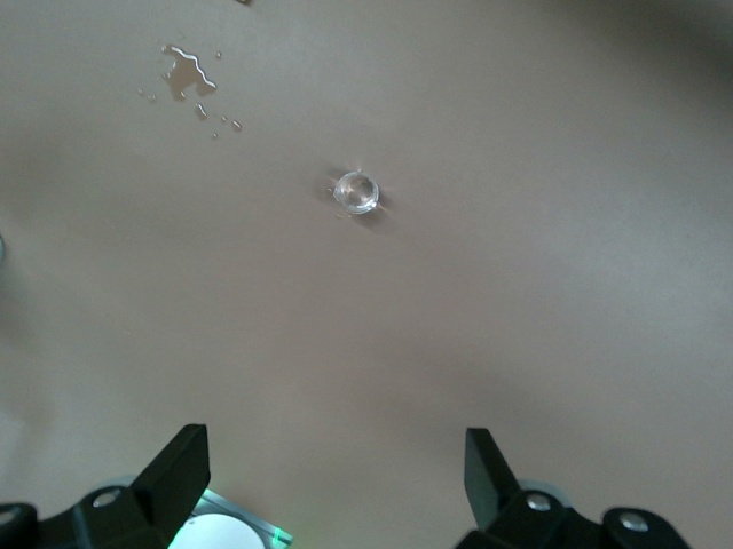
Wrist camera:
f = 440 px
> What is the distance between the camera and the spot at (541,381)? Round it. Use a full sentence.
The spot at (541,381) sits 61 cm from the camera.
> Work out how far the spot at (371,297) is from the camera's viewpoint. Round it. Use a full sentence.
The camera sees the spot at (371,297) at a depth of 60 cm.
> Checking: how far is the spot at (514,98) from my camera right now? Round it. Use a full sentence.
The camera sees the spot at (514,98) at a depth of 54 cm.
